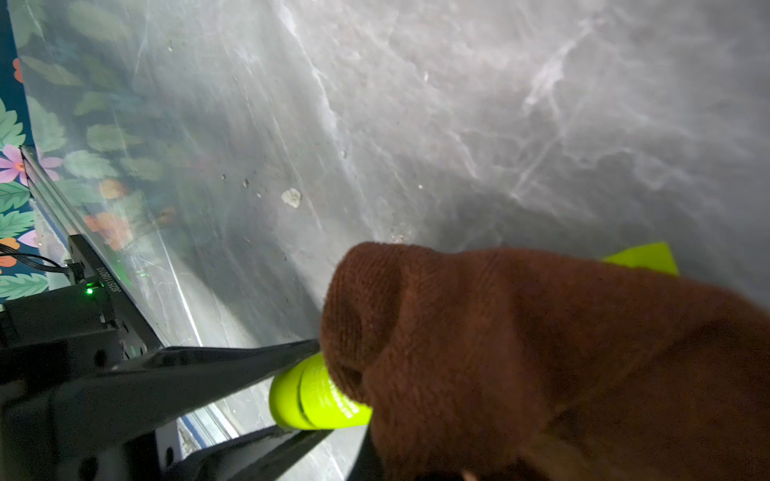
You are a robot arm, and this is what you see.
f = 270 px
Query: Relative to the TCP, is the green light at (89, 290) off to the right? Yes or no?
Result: no
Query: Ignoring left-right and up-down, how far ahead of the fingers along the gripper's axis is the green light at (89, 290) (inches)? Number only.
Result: 7.0
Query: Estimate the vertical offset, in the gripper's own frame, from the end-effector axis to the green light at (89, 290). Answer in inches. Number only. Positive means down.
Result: 3.9
